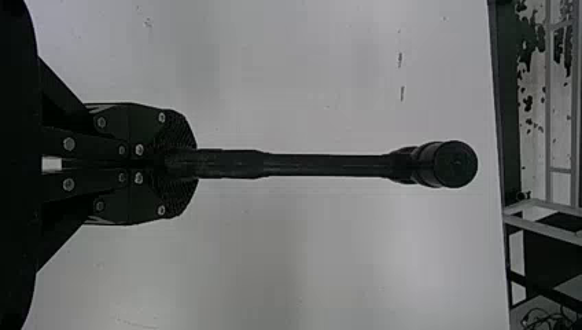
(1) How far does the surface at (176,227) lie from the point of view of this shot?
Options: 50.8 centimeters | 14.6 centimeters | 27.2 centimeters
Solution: 27.2 centimeters
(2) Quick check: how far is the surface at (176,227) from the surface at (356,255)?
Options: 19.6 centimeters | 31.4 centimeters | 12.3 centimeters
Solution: 19.6 centimeters
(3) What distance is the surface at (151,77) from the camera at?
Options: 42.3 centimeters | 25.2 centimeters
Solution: 25.2 centimeters
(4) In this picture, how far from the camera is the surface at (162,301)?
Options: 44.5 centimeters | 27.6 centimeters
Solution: 27.6 centimeters
